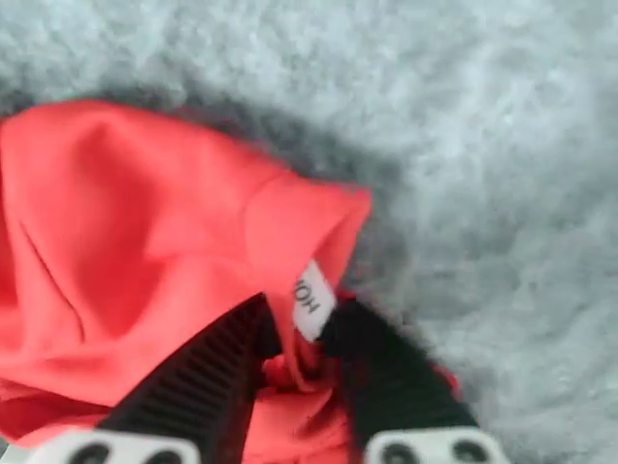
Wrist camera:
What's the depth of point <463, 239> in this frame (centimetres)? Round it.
10 centimetres.

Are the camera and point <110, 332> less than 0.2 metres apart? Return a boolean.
True

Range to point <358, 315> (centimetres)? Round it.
Approximately 11 centimetres.

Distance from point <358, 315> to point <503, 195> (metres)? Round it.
I'd say 0.05 metres.

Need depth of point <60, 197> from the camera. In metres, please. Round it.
Roughly 0.11 metres from the viewpoint.

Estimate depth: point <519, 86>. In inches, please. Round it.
Approximately 3 inches.

